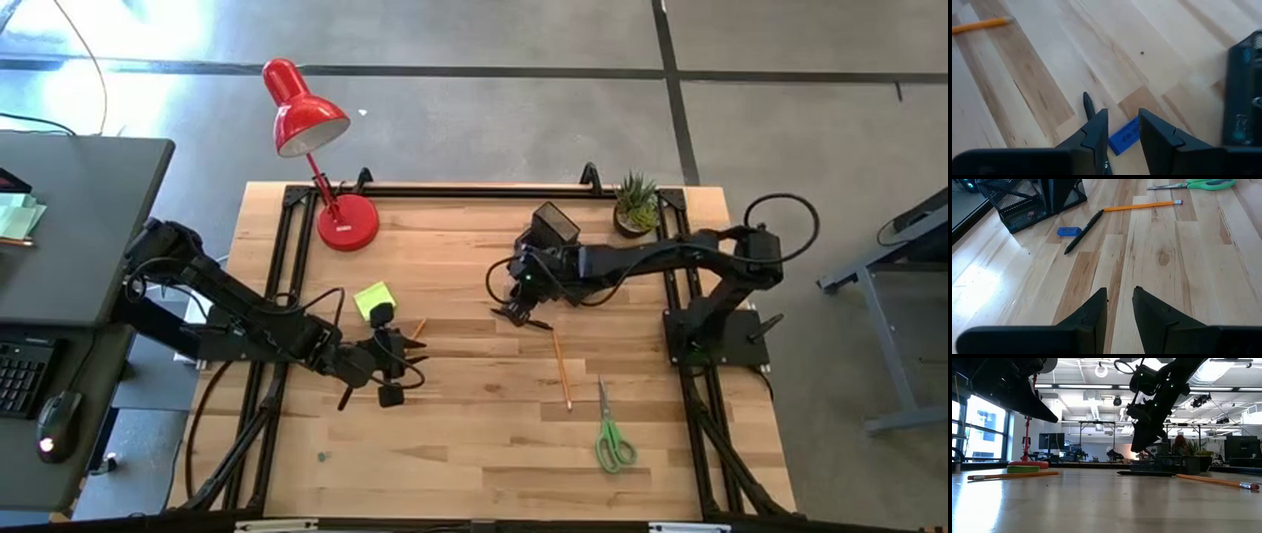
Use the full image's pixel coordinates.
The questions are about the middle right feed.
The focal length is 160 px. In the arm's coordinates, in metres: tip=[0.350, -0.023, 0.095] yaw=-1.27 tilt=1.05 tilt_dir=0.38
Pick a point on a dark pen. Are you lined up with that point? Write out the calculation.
Dark pen: pixel (1082, 231)
Spot straight below the gripper: (1128, 339)
Error right in the picture ≈ -0.073 m
Error up in the picture ≈ 0.202 m
Picture right, in the arm's axes = (cos(yaw), sin(yaw)) = (cos(-1.27), sin(-1.27)) = (0.296, -0.955)
Picture up, in the arm's axes = (-sin(yaw), cos(yaw)) = (0.955, 0.296)
Move = error right × picture right + error up × picture up = -0.073 × (0.296, -0.955) + 0.202 × (0.955, 0.296) = (0.171, 0.130) m
New position = tip + move = (0.350, -0.023) + (0.171, 0.130) = (0.521, 0.107) m
Distance to move = √(0.171² + 0.130²) = 0.215 m
Lined up (within 0.02 m)? 0.215 ≥ 0.02, so no
